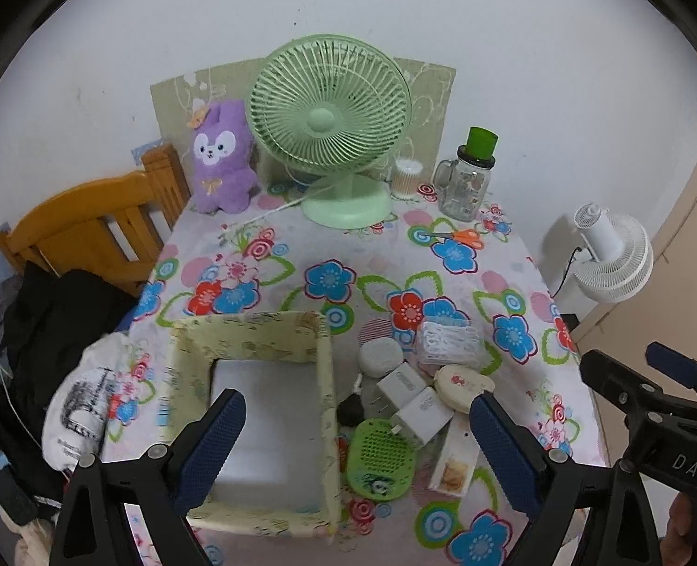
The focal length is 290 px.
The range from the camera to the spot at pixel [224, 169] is 46.0 cm.
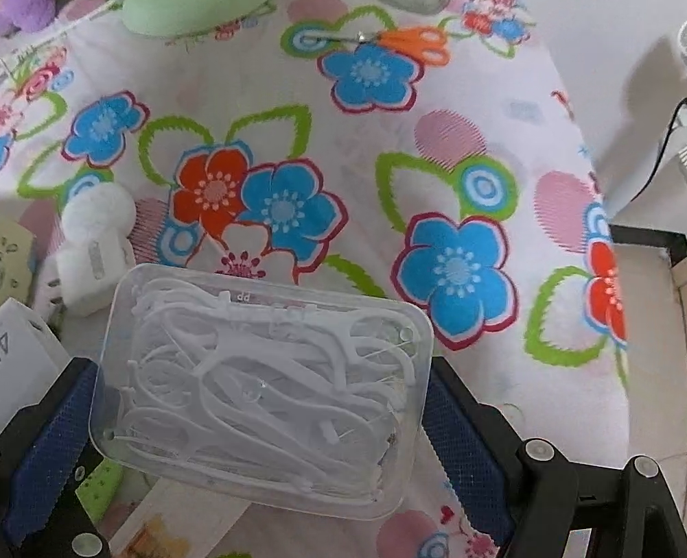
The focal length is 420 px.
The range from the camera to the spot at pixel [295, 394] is 10.6 cm.
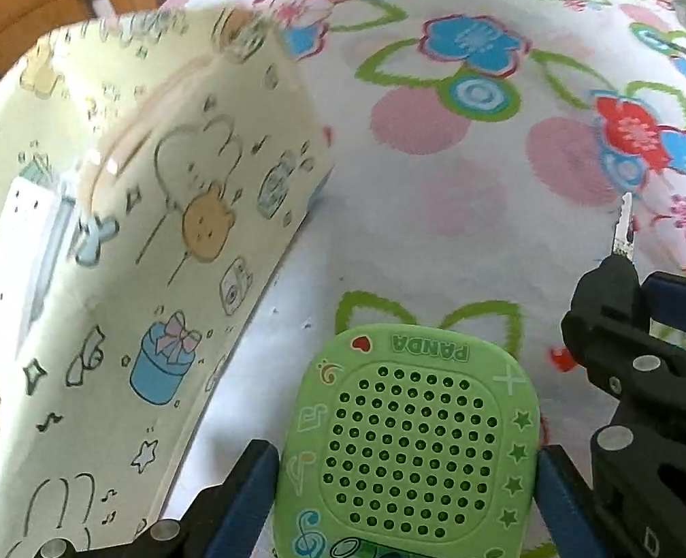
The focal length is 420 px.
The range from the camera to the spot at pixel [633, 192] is 18.2 cm.
